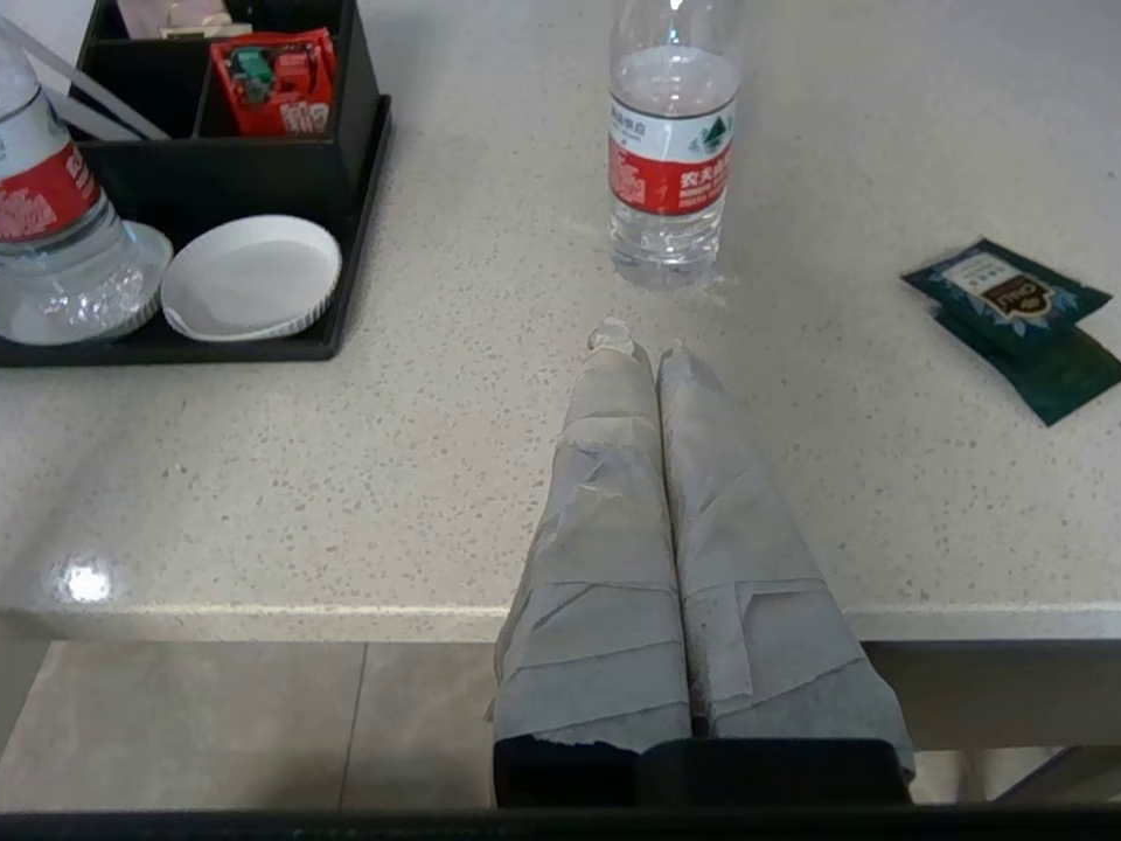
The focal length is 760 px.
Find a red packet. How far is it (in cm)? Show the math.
Location: (276, 65)
Endpoints: (223, 87), (335, 81)
Span in pixels = √((335 − 223)² + (87 − 81)²) = 112 px
Physical span ≈ 6.9 cm
Distance from the camera = focal length × physical span ÷ span in pixels = 760 × 6.9 ÷ 112 = 46.8 cm
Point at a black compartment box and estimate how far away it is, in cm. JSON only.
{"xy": [188, 182], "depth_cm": 45.1}
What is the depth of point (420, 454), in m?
0.378
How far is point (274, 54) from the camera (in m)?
0.461
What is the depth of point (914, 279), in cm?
44.0
